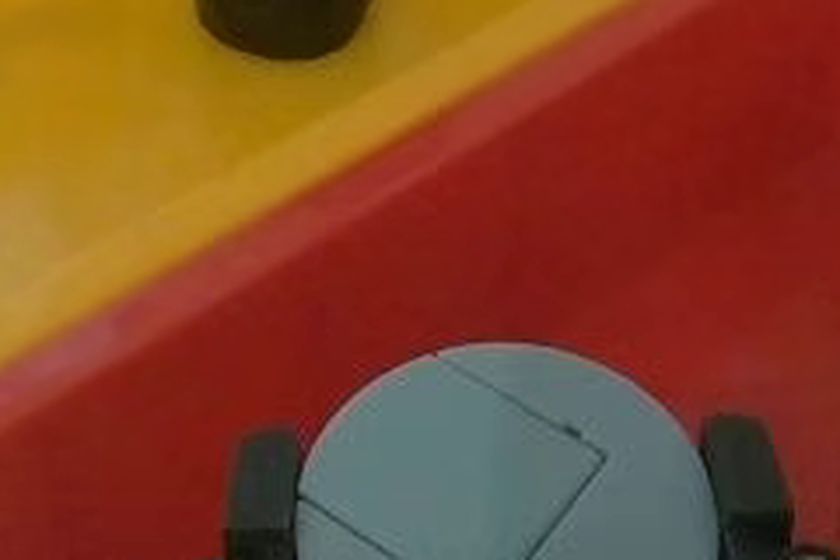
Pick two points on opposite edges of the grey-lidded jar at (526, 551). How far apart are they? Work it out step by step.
Real size ≈ 4.7 cm
Opposite edges: (299, 556), (715, 547)
Size in the image = √((715 − 299)² + (556 − 547)²) = 416 px
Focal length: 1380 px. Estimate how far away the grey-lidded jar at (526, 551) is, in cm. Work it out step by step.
Distance from the camera = focal length × real size ÷ size in the image = 1380 × 4.7 ÷ 416 = 15.6 cm
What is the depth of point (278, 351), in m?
0.214
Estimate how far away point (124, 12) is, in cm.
35.5
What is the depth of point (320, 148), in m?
0.220
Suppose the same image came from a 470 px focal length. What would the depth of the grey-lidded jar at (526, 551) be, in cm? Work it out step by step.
Distance from the camera = focal length × real size ÷ size in the image = 470 × 4.7 ÷ 416 = 5.3 cm
